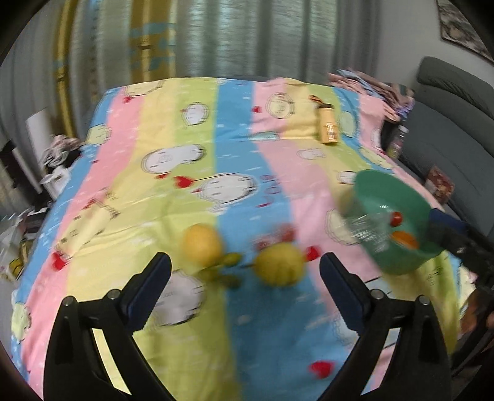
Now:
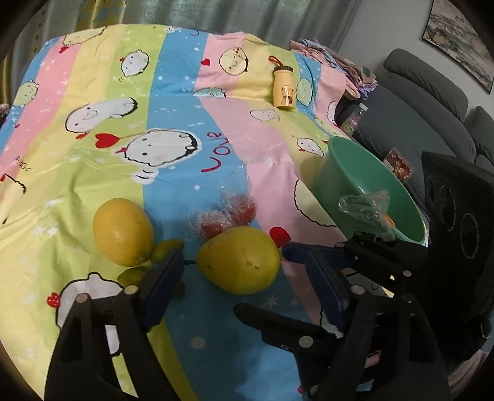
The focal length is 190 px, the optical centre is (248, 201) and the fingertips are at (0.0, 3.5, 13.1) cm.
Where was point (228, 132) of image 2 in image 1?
[279, 174]
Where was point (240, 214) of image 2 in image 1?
[285, 236]
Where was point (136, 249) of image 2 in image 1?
[213, 255]
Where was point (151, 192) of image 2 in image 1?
[222, 221]
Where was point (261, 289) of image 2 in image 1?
[288, 282]
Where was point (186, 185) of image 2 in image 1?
[247, 216]
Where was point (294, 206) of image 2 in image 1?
[326, 230]
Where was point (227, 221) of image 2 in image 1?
[275, 240]
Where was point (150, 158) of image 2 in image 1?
[220, 197]
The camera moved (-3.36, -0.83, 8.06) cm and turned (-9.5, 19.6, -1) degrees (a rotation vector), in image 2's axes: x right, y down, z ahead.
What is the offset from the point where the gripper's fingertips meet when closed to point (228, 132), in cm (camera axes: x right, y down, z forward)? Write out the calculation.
In image 1: (279, 174)
Lens distortion: too large to triangulate
Depth ≈ 29.9 cm
Right of the camera ≈ -3.2 cm
Down from the camera ≈ -11.4 cm
From the fingertips = (right, down, depth) - fingertips = (-3.2, -11.4, 29.9) - (0.0, 3.5, 13.1) = (-3.2, -14.9, 16.8) cm
Would the fingertips close on that exact spot? no
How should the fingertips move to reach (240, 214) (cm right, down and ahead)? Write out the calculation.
In image 1: (285, 236)
Lens distortion: small
With the camera's turn undone = (285, 236) rotated by (9.5, -19.6, 1) degrees = (219, 204)
Parallax in x = 219 - 240 = -21 px
Pixels from centre = 219 - 248 = -29 px
Depth = (focal length * move right - pixels from centre * move ahead) / parallax = (190 * (-3.36) - (-29) * 8.06) / (-21) = (-638.4 - (-233.74)) / (-21) = -404.66 / (-21) = 19.3 cm
Right of the camera = (x - centre x) * depth / focal length = (240 - 248) * 19.3 / 190 = -0.8 cm
Down from the camera = (y - centre y) * depth / focal length = (214 - 201) * 19.3 / 190 = 1.3 cm
From the fingertips = (right, down, depth) - fingertips = (-0.8, 1.3, 19.3) - (0.0, 3.5, 13.1) = (-0.8, -2.2, 6.2) cm
Would the fingertips close on that exact spot? no
